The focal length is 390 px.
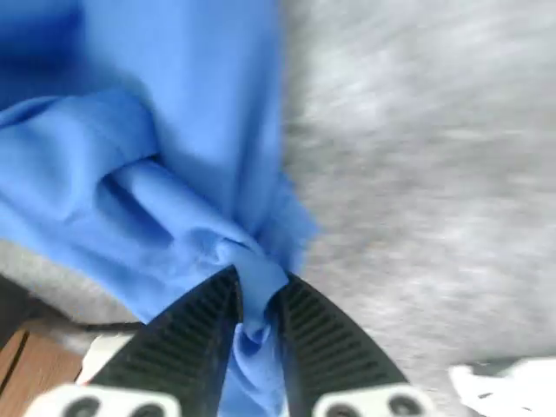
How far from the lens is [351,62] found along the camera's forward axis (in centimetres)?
12.5

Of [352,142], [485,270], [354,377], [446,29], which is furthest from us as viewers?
[485,270]

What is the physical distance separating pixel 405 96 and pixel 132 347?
0.357ft

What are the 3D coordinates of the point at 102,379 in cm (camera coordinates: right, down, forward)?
(-3.7, 3.4, 7.8)

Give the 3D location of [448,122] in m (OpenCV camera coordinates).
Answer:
(0.055, -0.029, 0.134)

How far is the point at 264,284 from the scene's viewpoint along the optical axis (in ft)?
0.40

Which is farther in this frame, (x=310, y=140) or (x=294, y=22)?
(x=310, y=140)

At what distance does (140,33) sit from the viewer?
0.12m

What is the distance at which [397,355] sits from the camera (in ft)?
0.76

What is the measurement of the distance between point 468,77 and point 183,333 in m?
0.11

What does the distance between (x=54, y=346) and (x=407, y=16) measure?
298 millimetres

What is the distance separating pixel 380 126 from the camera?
0.14 metres

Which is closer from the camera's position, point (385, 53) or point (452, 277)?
point (385, 53)

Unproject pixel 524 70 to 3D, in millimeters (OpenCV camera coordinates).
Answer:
(72, -42, 119)

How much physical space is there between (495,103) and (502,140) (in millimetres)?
15

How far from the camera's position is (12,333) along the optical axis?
23.8cm

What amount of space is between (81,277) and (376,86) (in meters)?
0.19

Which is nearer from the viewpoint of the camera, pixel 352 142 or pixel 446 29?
pixel 446 29

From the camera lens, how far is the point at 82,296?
0.24m

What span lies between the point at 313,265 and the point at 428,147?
8.0 cm

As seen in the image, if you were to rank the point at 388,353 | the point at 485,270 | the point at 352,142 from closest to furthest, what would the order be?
the point at 352,142 < the point at 485,270 < the point at 388,353

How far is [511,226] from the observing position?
16.0cm

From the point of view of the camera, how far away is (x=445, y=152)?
142mm
